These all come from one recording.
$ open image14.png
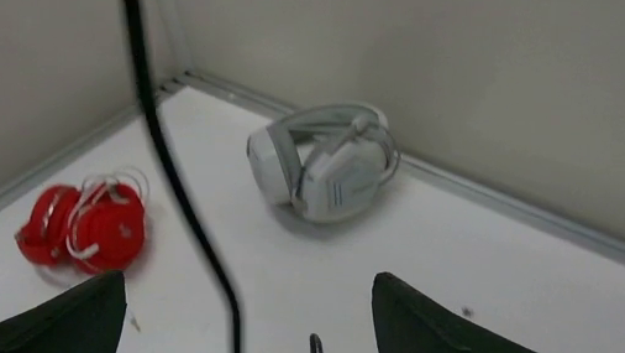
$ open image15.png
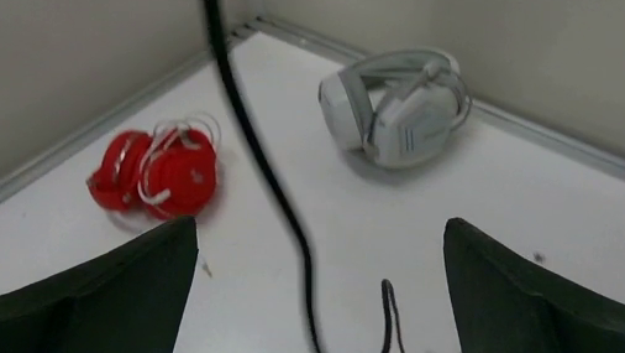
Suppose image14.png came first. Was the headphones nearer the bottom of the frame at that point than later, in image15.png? yes
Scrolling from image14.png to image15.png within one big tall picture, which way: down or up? down
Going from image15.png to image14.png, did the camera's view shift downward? no
